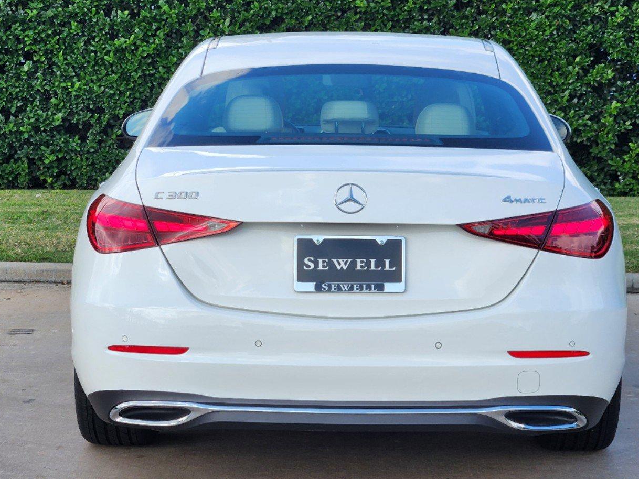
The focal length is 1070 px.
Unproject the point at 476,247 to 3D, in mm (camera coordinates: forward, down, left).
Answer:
(3371, 24, -494)

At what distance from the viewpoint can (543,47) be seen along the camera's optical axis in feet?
39.4

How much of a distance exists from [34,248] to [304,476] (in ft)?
17.1

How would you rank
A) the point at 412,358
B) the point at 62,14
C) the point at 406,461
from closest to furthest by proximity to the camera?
the point at 412,358, the point at 406,461, the point at 62,14

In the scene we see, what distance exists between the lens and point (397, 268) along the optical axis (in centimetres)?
335

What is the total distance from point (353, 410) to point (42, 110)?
983 centimetres

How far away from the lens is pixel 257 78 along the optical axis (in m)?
4.30

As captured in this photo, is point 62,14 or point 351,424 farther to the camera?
point 62,14

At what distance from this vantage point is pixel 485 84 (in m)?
4.27

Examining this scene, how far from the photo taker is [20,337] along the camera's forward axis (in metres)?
6.22

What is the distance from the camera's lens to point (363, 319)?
336 centimetres

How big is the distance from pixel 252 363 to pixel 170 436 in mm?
1257

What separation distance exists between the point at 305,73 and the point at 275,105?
0.63ft

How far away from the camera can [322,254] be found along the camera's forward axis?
3.35 metres

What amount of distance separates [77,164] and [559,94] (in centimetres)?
559

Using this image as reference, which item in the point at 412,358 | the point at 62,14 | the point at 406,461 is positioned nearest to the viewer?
the point at 412,358

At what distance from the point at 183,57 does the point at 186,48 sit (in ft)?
1.35

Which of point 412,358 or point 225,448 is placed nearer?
point 412,358

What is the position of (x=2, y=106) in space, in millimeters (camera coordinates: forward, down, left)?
(12350, -1511, 3600)

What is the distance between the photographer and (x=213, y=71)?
436cm

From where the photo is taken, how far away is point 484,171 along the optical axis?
3.45 metres

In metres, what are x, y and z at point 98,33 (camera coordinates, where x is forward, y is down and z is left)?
(12.07, -2.29, 2.45)

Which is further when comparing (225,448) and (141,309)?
(225,448)
